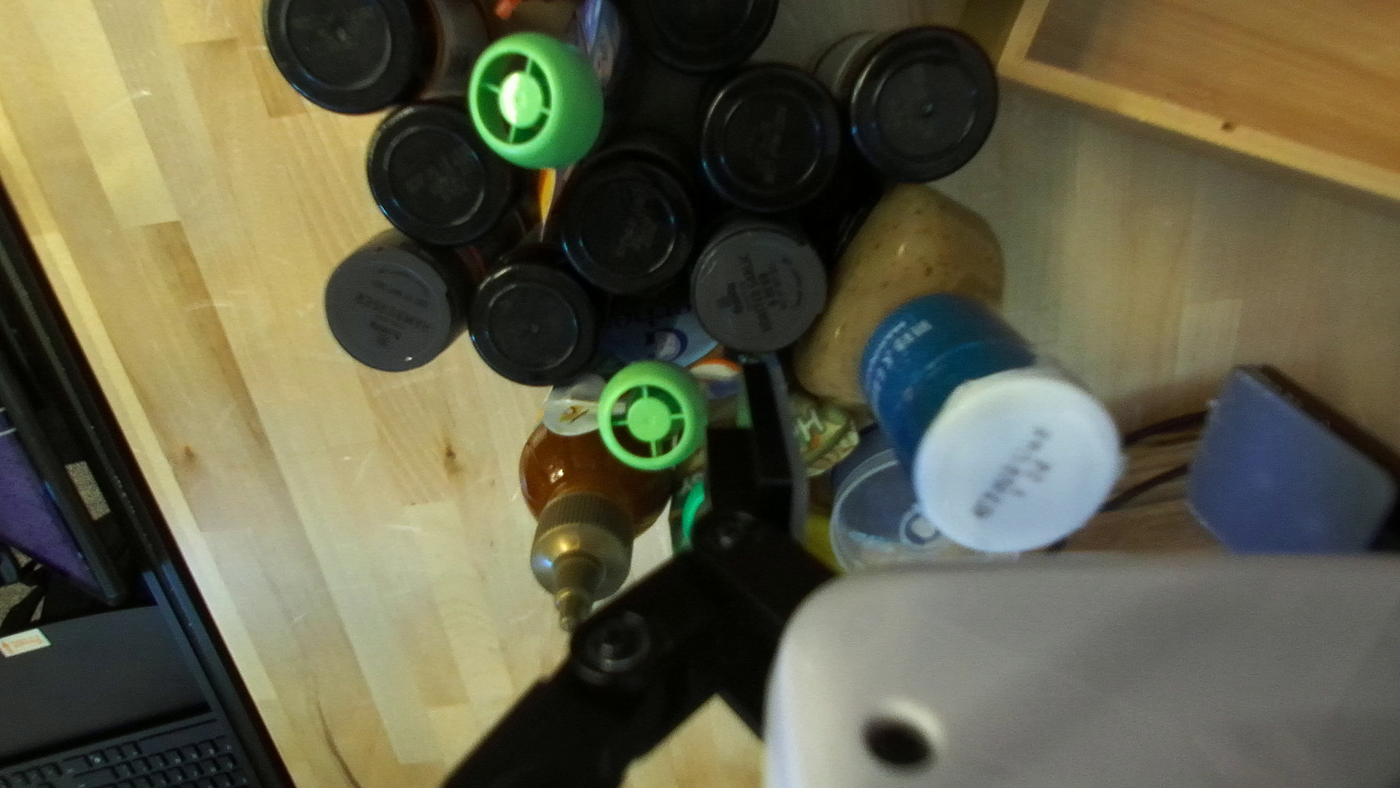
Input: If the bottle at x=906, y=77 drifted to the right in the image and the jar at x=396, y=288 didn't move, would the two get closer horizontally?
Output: no
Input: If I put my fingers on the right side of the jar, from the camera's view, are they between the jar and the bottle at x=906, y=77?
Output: yes
